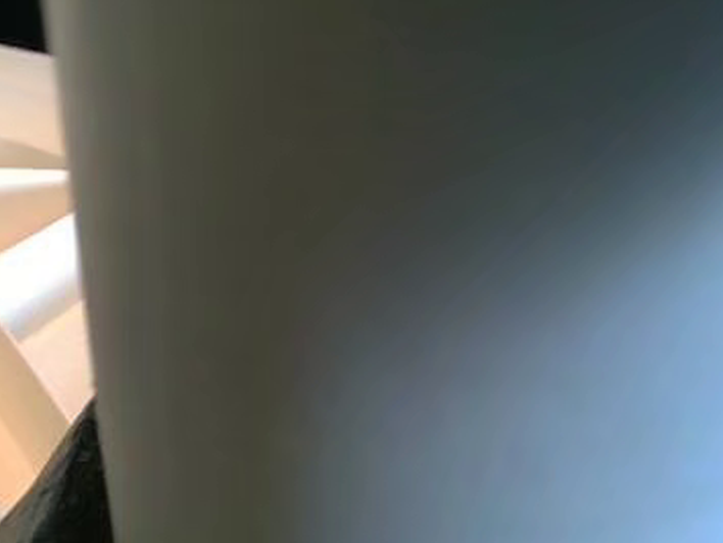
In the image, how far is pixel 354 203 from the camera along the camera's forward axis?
0.150ft

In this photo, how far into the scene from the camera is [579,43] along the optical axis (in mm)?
43

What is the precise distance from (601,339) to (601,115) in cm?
1.3

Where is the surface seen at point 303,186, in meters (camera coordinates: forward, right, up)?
(0.046, -0.003, 0.005)

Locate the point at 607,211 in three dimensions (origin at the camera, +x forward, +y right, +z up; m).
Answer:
(0.046, 0.013, 0.003)

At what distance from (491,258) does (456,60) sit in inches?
0.43

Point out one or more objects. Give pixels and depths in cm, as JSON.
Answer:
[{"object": "leg", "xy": [460, 301], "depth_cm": 4.7}]

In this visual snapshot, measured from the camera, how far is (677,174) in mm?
46

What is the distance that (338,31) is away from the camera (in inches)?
1.71

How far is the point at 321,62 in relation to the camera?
44mm

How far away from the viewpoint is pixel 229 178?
4.7cm

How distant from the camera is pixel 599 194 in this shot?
0.150 feet

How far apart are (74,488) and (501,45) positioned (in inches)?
1.92

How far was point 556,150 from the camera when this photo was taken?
4.5 cm
